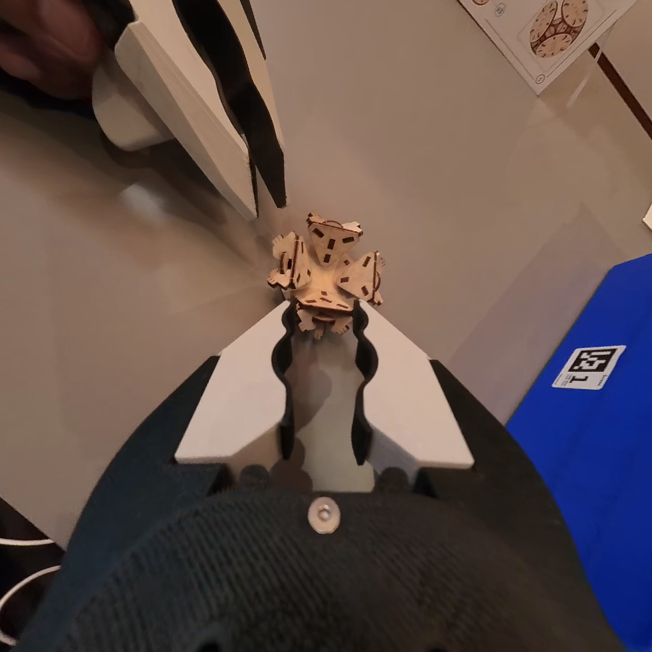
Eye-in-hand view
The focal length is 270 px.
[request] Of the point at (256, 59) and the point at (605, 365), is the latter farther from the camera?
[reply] yes
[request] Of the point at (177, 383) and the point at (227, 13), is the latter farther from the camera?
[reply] no
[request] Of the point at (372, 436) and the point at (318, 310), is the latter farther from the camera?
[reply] yes
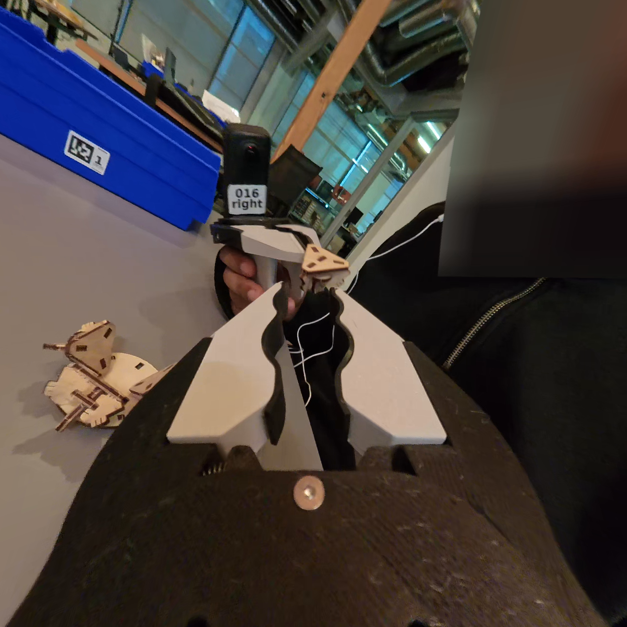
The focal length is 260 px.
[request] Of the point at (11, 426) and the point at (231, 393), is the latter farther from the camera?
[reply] no
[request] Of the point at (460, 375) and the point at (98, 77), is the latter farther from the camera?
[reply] yes
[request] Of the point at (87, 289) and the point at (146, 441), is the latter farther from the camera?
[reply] no
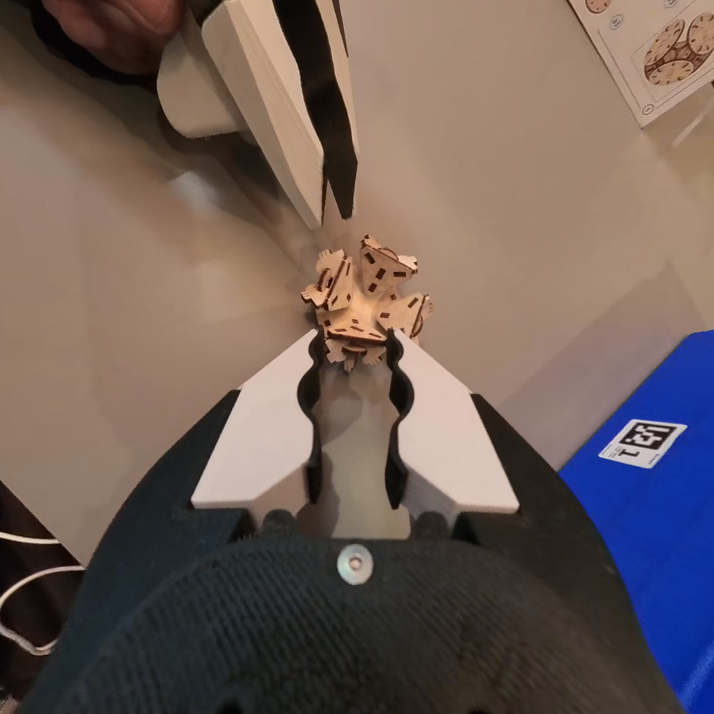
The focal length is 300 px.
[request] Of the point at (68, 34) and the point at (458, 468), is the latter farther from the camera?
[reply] no
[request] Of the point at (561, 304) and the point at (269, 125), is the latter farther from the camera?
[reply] no
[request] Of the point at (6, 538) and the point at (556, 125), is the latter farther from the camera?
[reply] yes
